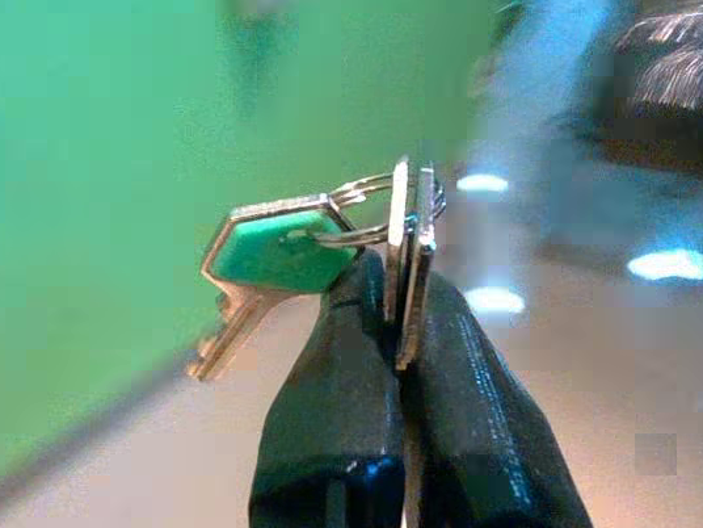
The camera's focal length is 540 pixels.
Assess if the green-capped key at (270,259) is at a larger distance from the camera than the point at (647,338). No
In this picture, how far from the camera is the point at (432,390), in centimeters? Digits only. 6.6
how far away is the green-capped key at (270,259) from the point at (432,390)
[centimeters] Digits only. 3.6
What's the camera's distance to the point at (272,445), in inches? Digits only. 2.5
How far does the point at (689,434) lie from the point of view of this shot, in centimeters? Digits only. 65.3
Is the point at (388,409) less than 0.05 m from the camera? No
